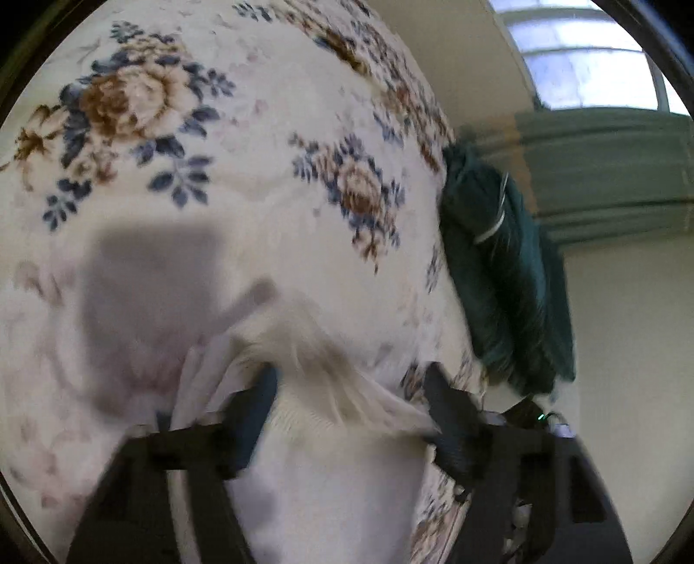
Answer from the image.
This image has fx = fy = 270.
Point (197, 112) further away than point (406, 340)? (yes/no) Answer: no
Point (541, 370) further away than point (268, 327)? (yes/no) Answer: yes
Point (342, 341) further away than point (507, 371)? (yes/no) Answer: no
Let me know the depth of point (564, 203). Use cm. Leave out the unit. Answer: 103.6
